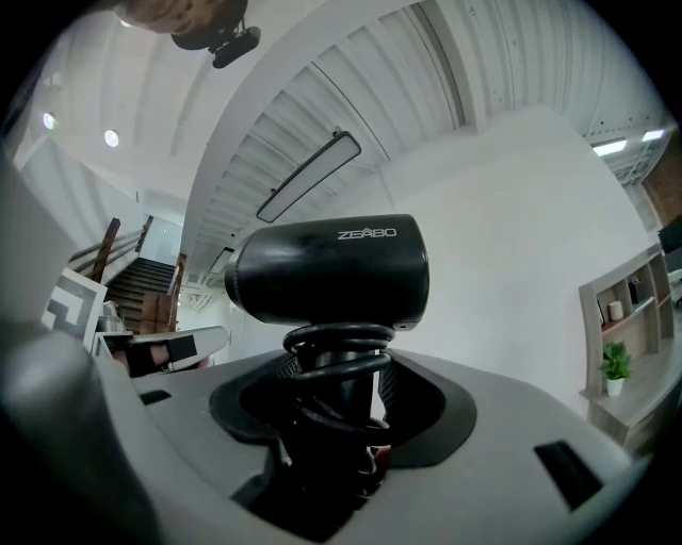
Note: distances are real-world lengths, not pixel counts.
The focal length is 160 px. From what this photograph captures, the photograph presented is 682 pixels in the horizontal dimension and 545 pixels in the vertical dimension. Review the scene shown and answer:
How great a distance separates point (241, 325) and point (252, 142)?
3.005 meters

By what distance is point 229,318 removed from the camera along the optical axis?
3.309 meters

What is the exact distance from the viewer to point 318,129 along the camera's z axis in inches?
41.73

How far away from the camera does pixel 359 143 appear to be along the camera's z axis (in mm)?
1209

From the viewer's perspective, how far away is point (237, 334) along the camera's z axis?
2.852m

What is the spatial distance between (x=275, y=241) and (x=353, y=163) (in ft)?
5.396

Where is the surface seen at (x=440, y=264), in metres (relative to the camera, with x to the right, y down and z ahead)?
(0.646, -0.042, 0.955)

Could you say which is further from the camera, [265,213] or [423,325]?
[265,213]

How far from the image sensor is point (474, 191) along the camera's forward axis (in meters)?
0.867

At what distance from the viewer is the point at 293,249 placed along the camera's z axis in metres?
0.090

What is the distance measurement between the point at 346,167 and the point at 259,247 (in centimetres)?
169.5

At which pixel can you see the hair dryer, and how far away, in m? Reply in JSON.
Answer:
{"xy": [330, 266], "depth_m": 0.083}

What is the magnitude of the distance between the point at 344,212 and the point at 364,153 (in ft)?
2.003

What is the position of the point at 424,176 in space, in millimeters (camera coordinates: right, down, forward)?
(685, -786, 1131)

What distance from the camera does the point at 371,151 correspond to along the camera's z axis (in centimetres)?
129.6

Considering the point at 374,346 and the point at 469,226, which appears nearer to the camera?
the point at 374,346

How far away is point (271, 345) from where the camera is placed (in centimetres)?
196.6

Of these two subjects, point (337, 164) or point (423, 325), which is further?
point (337, 164)
